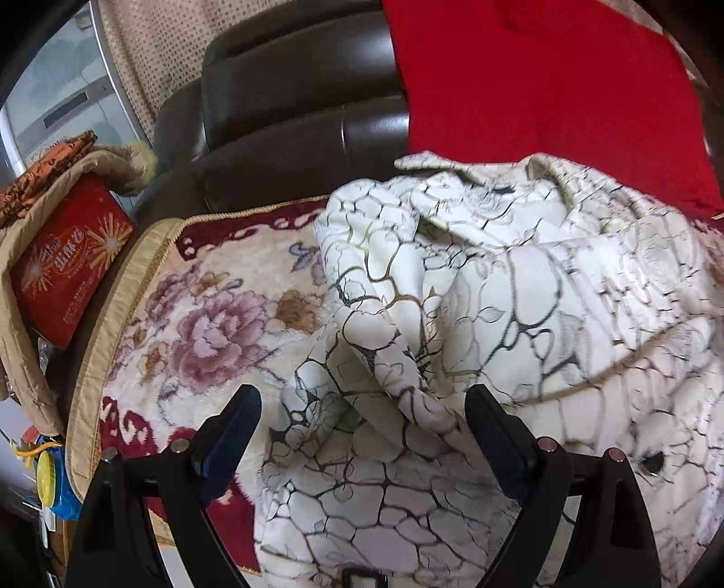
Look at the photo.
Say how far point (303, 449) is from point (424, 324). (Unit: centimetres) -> roughly 10.3 cm
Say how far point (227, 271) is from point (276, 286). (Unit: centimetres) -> roughly 9.7 cm
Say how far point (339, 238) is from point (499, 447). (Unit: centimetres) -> roughly 17.9 cm
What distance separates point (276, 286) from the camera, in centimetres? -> roughly 28.2 cm
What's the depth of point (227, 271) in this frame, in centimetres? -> roughly 32.7 cm
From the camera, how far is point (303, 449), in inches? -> roughly 5.7 in
